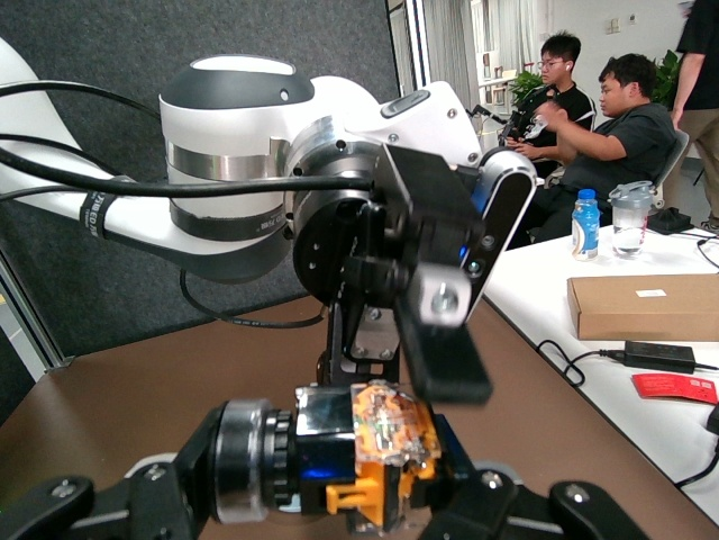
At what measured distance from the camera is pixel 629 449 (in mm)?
654

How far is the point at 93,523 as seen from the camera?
0.331 ft

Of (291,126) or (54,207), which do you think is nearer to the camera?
(291,126)

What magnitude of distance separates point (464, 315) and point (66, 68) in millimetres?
1296

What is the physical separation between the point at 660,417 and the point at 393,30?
106.2 centimetres

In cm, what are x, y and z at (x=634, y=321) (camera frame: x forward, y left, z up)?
(86.2, -54.4, -9.8)

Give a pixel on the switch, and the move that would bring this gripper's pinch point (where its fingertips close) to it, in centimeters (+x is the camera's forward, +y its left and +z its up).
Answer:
[388, 428], offset (-4.0, -1.8, 1.5)

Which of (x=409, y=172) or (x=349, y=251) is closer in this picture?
(x=409, y=172)

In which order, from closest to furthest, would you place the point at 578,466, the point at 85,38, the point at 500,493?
the point at 500,493, the point at 578,466, the point at 85,38

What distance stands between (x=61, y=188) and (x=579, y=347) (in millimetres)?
905

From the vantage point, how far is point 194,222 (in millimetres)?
286

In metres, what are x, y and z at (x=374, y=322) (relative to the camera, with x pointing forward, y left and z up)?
(0.215, -0.006, -0.025)

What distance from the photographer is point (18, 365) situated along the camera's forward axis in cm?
119.7

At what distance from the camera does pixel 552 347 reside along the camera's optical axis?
0.905 metres

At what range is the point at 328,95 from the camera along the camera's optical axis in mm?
272

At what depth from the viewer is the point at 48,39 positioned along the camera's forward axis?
1.027 meters

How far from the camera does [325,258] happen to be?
215 mm

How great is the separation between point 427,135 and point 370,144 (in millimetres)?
32
